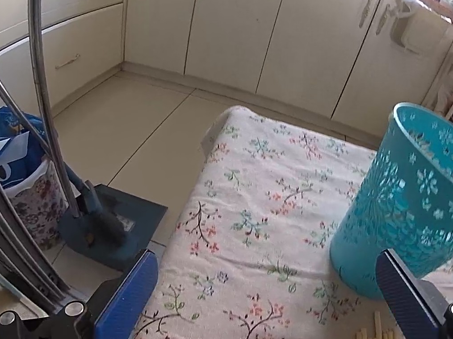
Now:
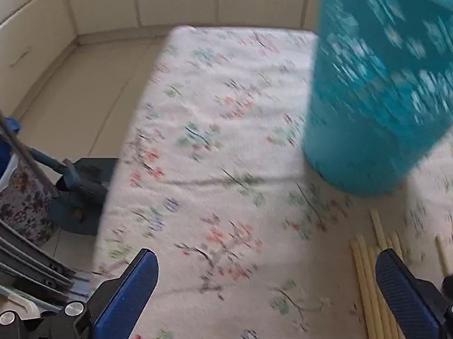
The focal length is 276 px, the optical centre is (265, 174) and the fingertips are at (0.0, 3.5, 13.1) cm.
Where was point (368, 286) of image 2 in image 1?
out of view
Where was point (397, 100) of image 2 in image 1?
[415, 242]
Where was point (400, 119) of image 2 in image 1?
[413, 255]
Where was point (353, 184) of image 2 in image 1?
[364, 289]
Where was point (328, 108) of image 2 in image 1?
[363, 232]
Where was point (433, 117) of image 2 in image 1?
[436, 255]
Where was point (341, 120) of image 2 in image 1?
[370, 244]
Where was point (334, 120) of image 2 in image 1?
[365, 242]
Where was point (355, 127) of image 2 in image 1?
[379, 251]
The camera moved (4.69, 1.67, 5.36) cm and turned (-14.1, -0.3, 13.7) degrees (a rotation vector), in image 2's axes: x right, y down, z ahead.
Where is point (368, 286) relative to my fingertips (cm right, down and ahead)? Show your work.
Match in image 1: out of view, so can't triangulate
Estimated depth ~ 16.7 cm
Right of the camera ~ 7.0 cm
Down from the camera ~ 7.6 cm
Offset = (right, down, depth) - fingertips = (7.0, 7.6, 16.7) - (0.0, 3.5, 13.1) = (7.0, 4.1, 3.6) cm
Would the fingertips close on that exact spot? no
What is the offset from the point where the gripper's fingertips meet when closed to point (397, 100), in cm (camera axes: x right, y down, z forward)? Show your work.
Match in image 1: (415, 242)
Lens distortion: too large to triangulate
Estimated depth ~ 12.8 cm
Right of the camera ~ 6.9 cm
Down from the camera ~ -3.9 cm
Offset = (right, down, depth) - fingertips = (6.9, -3.9, 12.8) - (0.0, 3.5, 13.1) = (6.9, -7.4, -0.3) cm
Would the fingertips close on that exact spot? no
